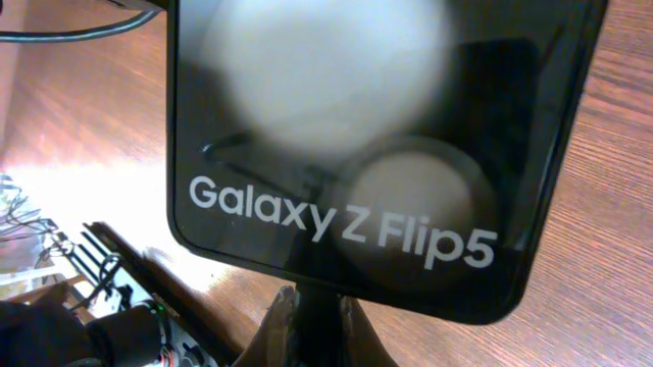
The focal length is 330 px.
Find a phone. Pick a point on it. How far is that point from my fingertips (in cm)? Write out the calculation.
Where the fingertips would meet: at (322, 304), depth ≈ 9.5 cm
Phone: at (378, 134), depth ≈ 5.6 cm
Forward = object depth - fingertip depth = 5.6 - 9.5 = -3.9 cm
Right of the fingertips ≈ 0.9 cm
Down from the fingertips ≈ -4.3 cm
Distance = sqrt(forward^2 + right^2 + down^2) = sqrt((-3.9)^2 + 0.9^2 + (-4.3)^2) = 5.9 cm
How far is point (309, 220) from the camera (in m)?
0.061
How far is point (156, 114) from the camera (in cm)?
41.4
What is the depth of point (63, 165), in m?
0.523
